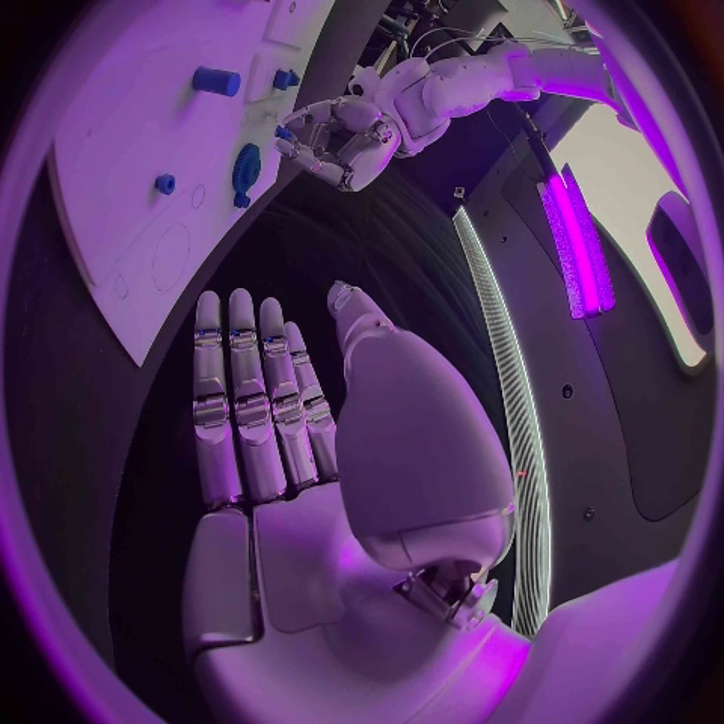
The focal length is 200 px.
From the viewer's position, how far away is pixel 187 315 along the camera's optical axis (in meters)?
0.24

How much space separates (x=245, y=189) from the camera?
232 millimetres

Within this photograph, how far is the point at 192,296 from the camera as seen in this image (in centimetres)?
24.6

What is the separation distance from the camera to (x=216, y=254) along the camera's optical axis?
0.28 metres

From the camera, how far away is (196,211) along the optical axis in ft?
0.54

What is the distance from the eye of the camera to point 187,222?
15.8cm

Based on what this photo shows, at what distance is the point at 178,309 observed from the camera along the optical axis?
21.9 cm

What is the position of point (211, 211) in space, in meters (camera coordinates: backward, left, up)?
(-0.195, 0.187, 0.155)

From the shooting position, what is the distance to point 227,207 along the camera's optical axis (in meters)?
0.23

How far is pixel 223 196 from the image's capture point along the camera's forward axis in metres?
0.21
